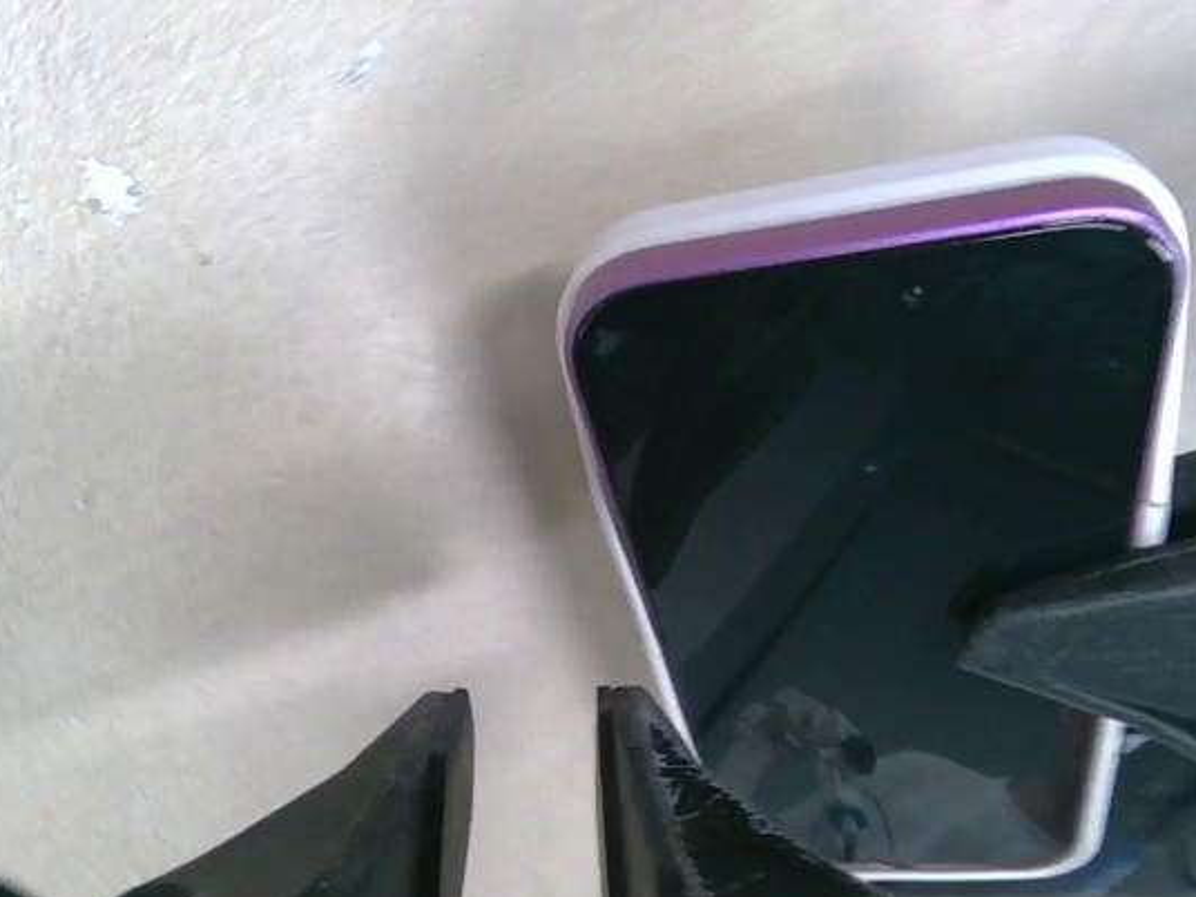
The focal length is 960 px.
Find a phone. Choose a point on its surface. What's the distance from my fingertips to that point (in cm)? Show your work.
Where the fingertips would meet: pixel (537, 707), depth ≈ 14.8 cm
Phone: pixel (871, 346), depth ≈ 11.4 cm
Forward = object depth − fingertip depth = 11.4 − 14.8 = -3.4 cm
Right of the fingertips ≈ 4.1 cm
Down from the fingertips ≈ -4.8 cm
Straight-line distance = √(forward² + right² + down²) = √((-3.4)² + 4.1² + (-4.8)²) = 7.2 cm
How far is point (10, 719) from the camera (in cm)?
14.5
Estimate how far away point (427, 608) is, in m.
0.171
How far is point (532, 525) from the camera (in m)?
0.173
